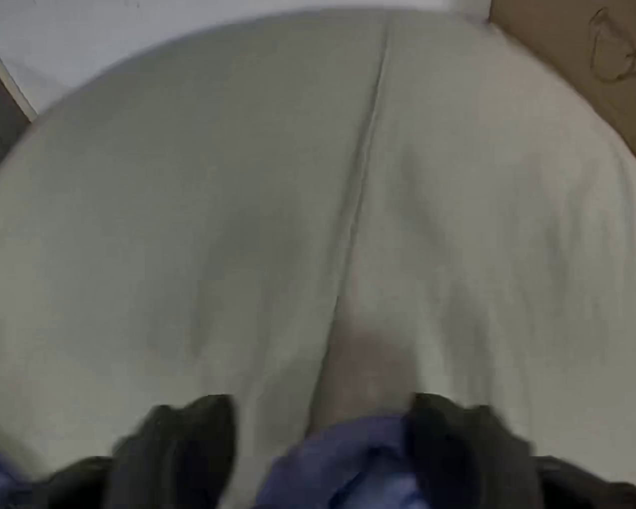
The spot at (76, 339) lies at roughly 14 cm from the camera.
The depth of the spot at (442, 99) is 22 cm.
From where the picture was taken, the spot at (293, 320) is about 13 cm away.
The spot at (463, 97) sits 22 cm from the camera.
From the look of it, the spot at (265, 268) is 15 cm from the camera.
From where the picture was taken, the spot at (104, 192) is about 21 cm away.
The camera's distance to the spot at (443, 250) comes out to 14 cm.
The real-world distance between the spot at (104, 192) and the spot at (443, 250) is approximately 28 cm.
